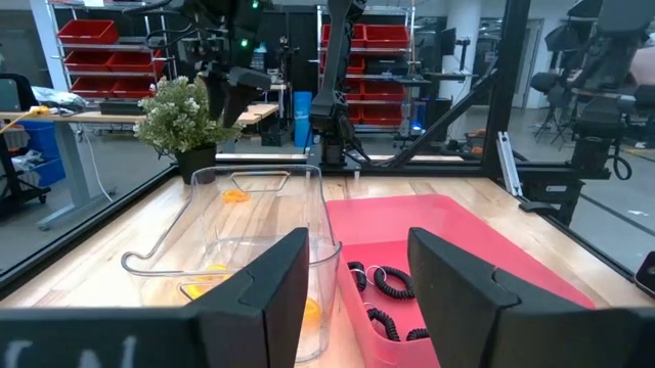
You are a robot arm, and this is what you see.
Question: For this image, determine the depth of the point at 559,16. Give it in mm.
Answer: Close to 3645 millimeters.

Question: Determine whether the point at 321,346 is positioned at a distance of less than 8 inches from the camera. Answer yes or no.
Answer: no

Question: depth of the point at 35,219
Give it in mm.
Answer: About 2206 millimeters.

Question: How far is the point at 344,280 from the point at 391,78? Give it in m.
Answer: About 3.368 meters apart.

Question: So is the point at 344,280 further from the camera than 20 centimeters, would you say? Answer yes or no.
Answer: yes

